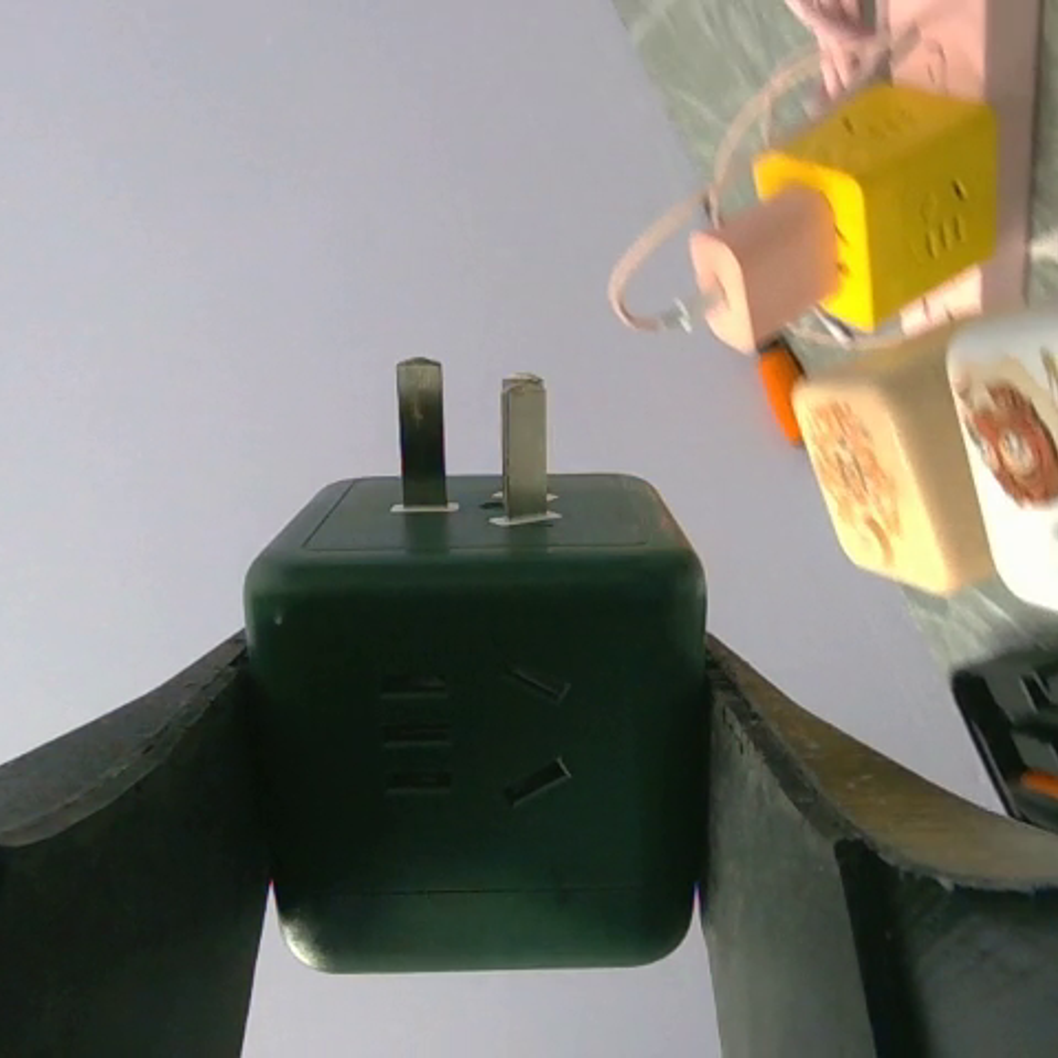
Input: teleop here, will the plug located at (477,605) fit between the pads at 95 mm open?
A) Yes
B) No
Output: A)
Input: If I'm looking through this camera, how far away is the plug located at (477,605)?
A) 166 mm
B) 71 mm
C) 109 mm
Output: C)
